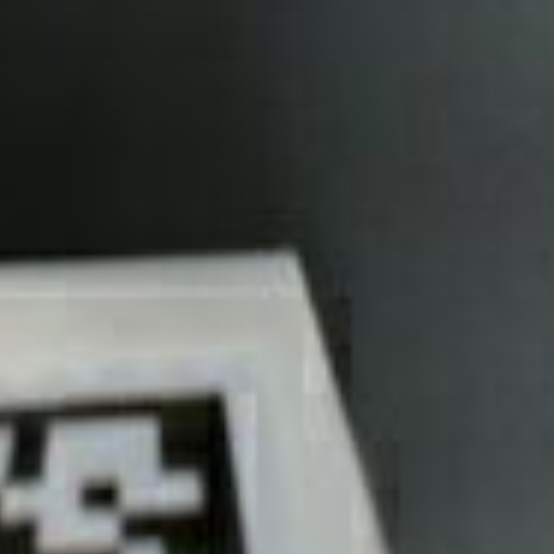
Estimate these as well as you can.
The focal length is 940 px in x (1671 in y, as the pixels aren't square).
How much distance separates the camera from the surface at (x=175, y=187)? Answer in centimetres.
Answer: 8.2 cm
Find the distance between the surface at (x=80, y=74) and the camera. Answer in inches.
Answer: 3.1 in
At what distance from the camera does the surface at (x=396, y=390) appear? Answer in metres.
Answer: 0.089 m
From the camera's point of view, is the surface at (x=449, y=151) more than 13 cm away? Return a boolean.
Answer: False
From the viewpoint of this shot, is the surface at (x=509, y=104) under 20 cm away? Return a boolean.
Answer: True
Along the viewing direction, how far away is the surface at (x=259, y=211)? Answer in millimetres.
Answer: 83 mm
